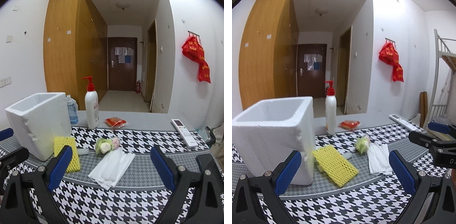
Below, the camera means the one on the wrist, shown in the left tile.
1. Camera distance of the white remote located at x=184, y=133?
A: 122 cm B: 34 cm C: 52 cm D: 79 cm
B
2. Which is nearer in depth, the white foam box located at x=40, y=124 or the blue spray bottle located at x=72, y=112?
A: the white foam box B: the blue spray bottle
A
3. How far off is the red packet located at x=115, y=122 from whoever took this picture?
A: 60 cm B: 41 cm
B
4. Judge whether the white pump bottle located at x=91, y=107 lies more than 90 cm away from the camera.
A: No B: Yes
A
